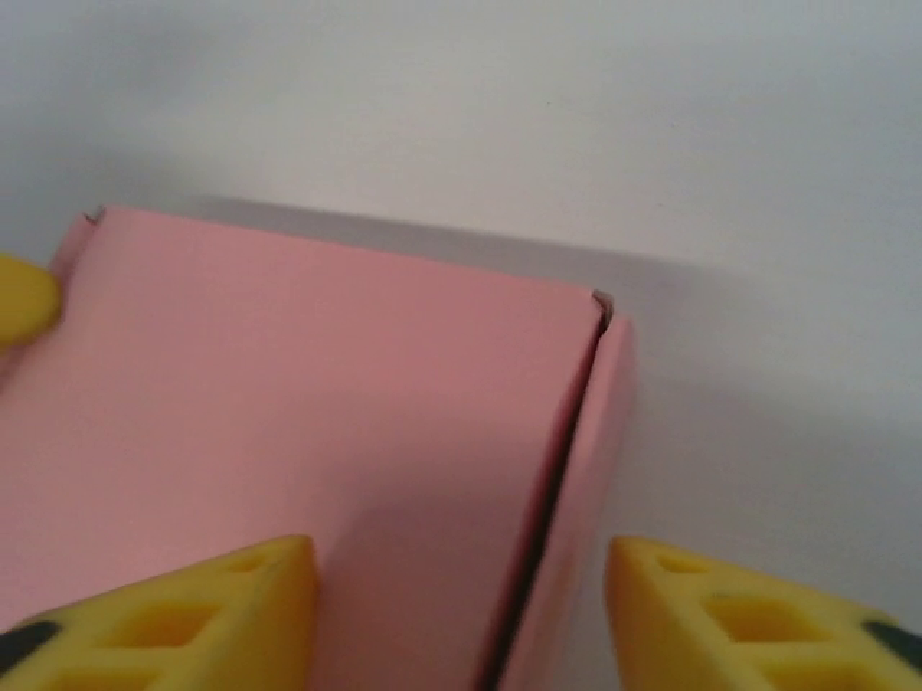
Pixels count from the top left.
To reach the box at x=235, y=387, the hand has to go left.
